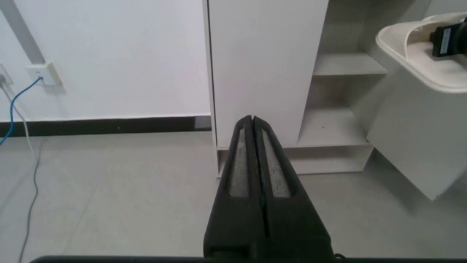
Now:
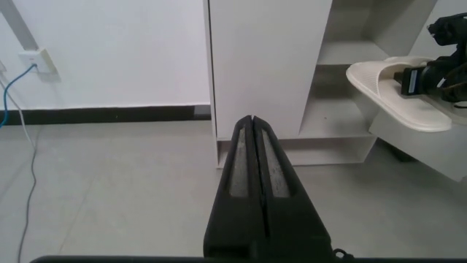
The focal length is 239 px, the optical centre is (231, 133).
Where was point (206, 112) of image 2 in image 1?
[207, 124]
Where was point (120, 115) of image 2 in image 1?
[122, 126]
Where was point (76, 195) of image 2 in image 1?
[77, 205]
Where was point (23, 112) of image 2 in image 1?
[28, 124]
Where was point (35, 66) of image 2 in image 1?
[41, 79]
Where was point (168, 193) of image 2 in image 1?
[169, 203]
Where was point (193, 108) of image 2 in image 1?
[194, 119]
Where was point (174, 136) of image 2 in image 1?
[174, 147]
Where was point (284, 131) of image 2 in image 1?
[283, 140]
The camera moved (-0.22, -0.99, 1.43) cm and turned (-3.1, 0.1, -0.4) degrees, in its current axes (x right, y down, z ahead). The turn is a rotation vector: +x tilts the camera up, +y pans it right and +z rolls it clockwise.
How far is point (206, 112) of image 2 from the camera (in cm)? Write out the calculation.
In image 1: (207, 124)
Lens distortion: small
Without the rotation = (207, 124) rotated by (3.1, -0.1, 0.4) degrees = (207, 111)
Parallax in x = 207 - 206 = 1 px, too small to triangulate
Depth ≈ 87.1 cm
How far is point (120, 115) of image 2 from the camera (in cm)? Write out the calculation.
In image 1: (122, 126)
Lens distortion: small
Without the rotation = (122, 126) rotated by (3.1, -0.1, 0.4) degrees = (121, 112)
Parallax in y = 112 - 115 = -3 px, too small to triangulate
Depth ≈ 85.6 cm
